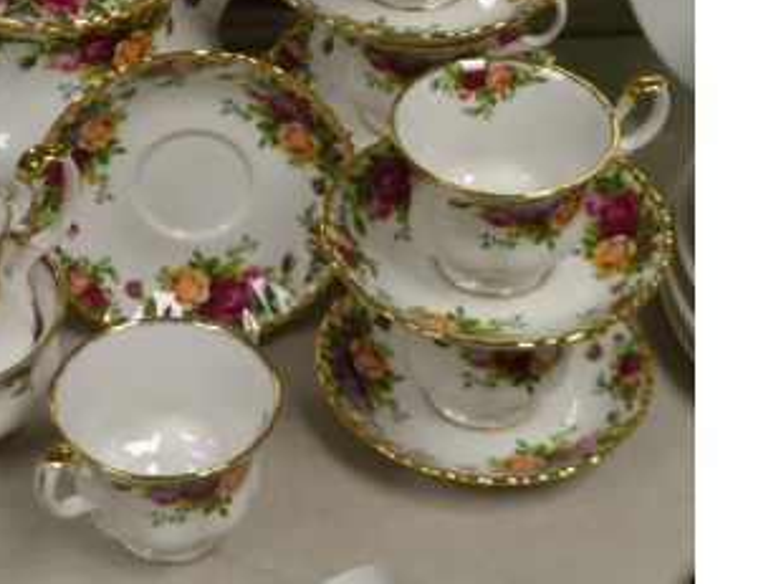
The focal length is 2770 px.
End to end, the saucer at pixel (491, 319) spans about 145 millimeters.
